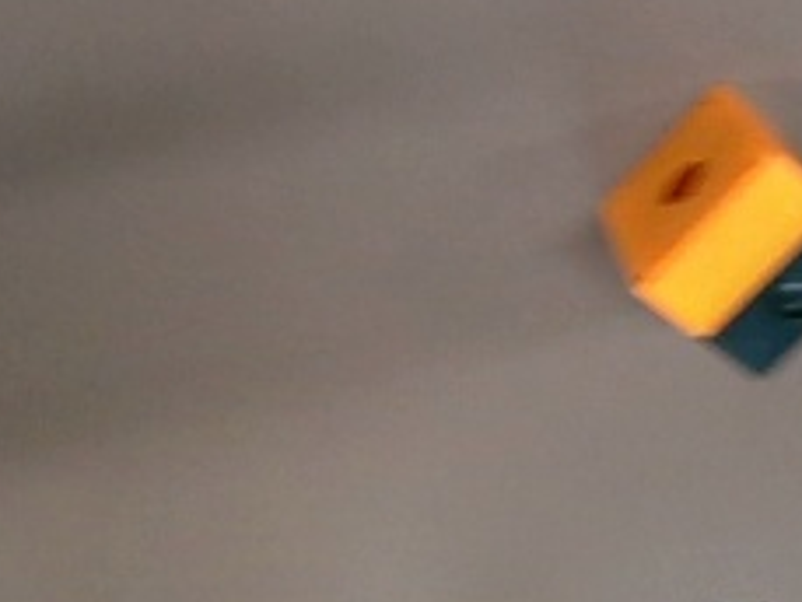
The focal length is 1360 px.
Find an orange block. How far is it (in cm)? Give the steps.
Location: (709, 218)
Opposite edges: (635, 292), (784, 143)
Apparent size = sqrt((784 - 635)^2 + (292 - 143)^2) = 211 px
Physical size: about 7.6 cm
Distance = focal length * physical size / apparent size = 1360 * 7.6 / 211 = 49.0 cm
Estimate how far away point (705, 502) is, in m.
0.624
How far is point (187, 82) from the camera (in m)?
0.533
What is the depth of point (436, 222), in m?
0.562
